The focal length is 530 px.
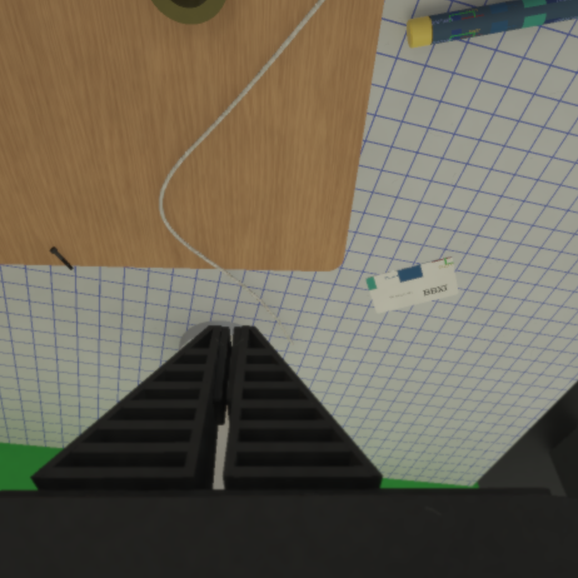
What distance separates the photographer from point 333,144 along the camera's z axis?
1.386 ft

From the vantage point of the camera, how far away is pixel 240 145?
0.422 metres

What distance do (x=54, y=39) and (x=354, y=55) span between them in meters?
0.207

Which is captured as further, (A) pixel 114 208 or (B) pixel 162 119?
(A) pixel 114 208

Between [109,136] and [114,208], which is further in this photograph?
[114,208]

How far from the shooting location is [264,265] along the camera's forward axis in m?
0.511

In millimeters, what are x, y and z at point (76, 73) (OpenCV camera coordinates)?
(-151, -154, 380)

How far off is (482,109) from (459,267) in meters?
0.164

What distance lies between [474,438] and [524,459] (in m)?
2.147

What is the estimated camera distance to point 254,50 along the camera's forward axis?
0.371 m

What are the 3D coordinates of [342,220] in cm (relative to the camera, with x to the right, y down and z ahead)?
(4.8, -6.1, 47.5)

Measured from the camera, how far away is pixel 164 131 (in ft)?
1.354

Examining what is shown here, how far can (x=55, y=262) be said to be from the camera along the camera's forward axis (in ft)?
1.648

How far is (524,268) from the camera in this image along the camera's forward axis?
1.709 ft

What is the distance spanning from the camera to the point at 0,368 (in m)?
0.611

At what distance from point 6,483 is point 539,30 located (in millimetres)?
751
